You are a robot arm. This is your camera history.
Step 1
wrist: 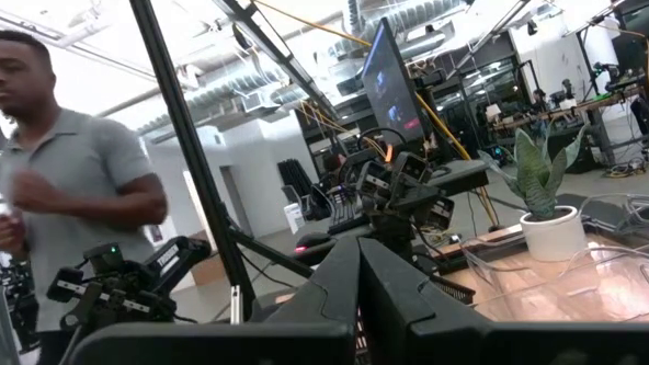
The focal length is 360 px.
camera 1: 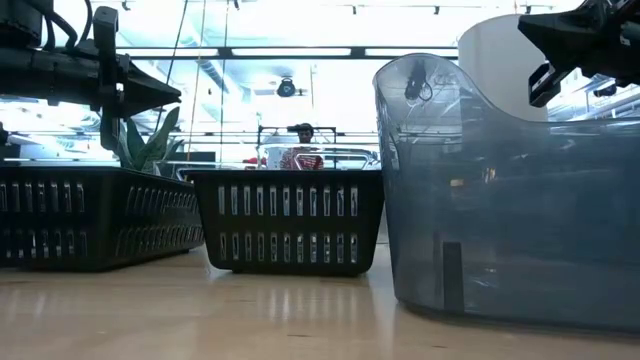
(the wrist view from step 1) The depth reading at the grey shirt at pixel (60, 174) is 0.91 m.
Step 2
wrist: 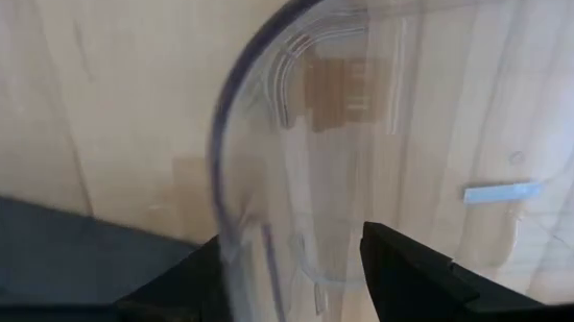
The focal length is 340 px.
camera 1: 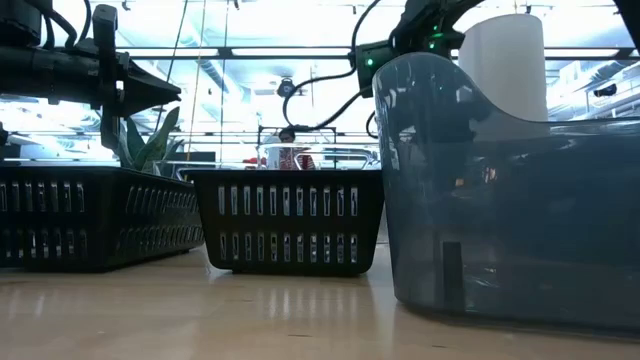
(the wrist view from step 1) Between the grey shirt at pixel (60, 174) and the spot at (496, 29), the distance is 5.29 m.
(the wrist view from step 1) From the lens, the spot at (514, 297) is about 0.56 m away.
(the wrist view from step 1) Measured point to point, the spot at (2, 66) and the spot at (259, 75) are 3.81 m apart.
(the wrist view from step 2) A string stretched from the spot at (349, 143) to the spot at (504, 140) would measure 0.08 m.
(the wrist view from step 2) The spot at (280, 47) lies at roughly 0.15 m from the camera.
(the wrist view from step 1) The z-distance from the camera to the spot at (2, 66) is 0.88 m.
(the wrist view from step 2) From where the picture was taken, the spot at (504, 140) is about 0.17 m away.
